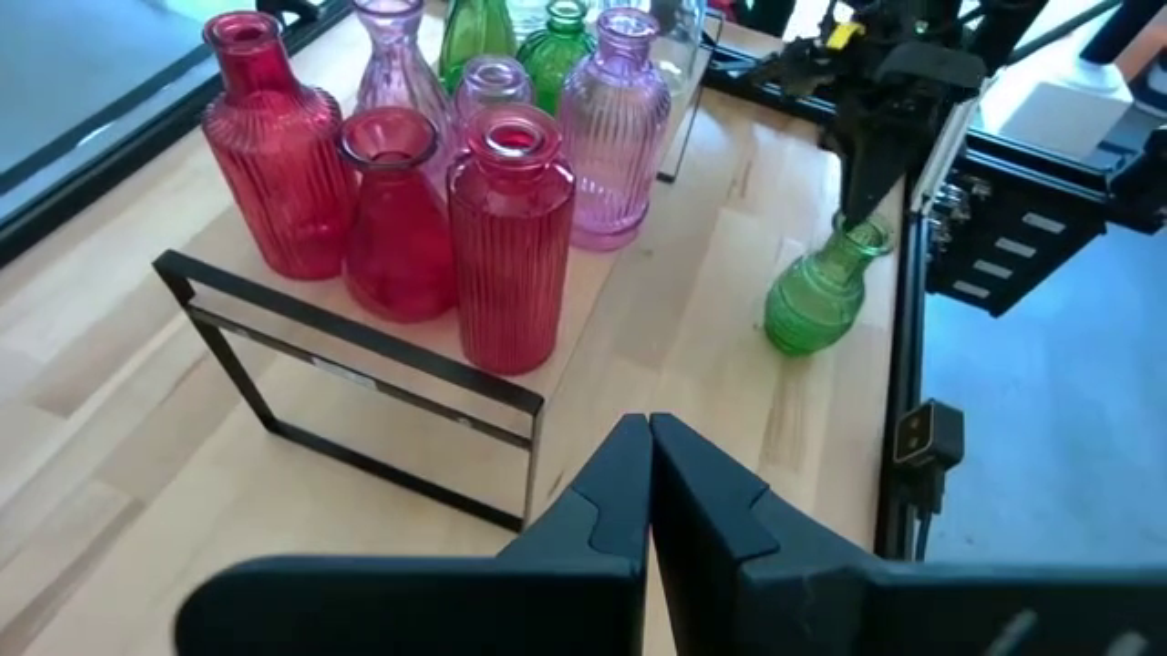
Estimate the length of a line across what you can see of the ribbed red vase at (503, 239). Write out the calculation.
True size ≈ 4.8 cm
Endpoints: (453, 239), (568, 239)
Size in the image = 568 − 453 = 115 px
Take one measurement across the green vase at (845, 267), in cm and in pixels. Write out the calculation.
True size ≈ 13.6 cm
Endpoints: (773, 345), (887, 224)
Size in the image = √((887 − 773)² + (345 − 224)²) = 166 px
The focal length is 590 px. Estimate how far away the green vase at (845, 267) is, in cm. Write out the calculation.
Distance from the camera = focal length × true size / size in the image = 590 × 13.6 / 166 = 48.3 cm
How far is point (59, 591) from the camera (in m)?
0.35
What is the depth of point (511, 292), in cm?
26.1
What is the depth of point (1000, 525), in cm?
133.6
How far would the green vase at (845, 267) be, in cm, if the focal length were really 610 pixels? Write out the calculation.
Distance from the camera = focal length × true size / size in the image = 610 × 13.6 / 166 = 50.0 cm
